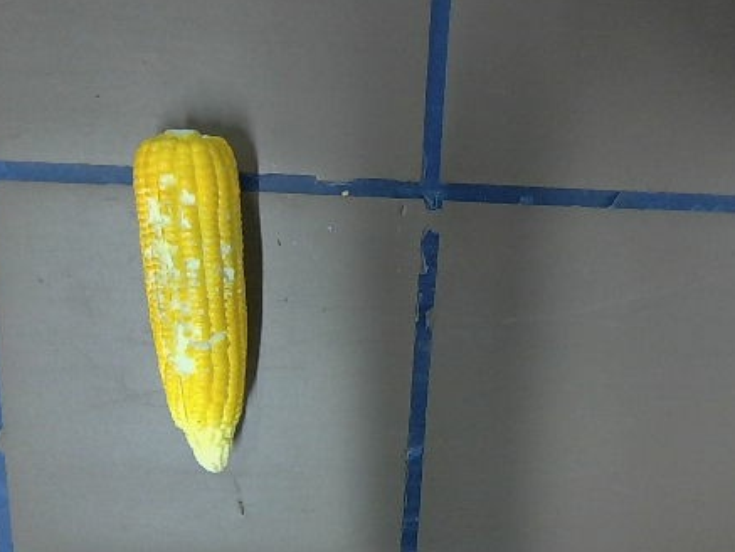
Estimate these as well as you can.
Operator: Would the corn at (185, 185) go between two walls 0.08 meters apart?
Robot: yep
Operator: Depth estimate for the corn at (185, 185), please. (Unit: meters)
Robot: Looks like 0.367 meters.
